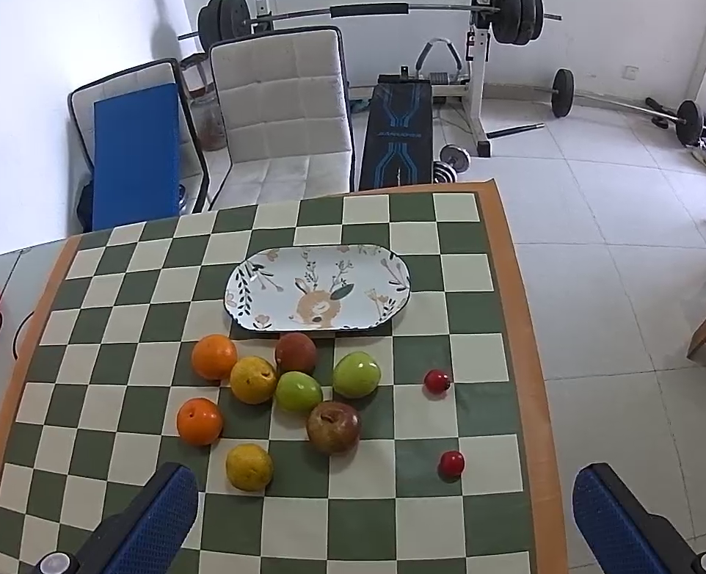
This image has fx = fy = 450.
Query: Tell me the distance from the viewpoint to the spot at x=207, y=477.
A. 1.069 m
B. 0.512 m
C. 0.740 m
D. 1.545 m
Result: B. 0.512 m
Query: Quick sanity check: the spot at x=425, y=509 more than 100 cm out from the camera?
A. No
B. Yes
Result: A. No
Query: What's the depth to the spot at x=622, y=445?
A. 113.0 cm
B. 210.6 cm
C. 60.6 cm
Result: A. 113.0 cm
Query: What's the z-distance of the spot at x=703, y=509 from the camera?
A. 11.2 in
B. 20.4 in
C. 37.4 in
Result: C. 37.4 in
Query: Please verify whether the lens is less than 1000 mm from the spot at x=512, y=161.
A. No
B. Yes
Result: A. No
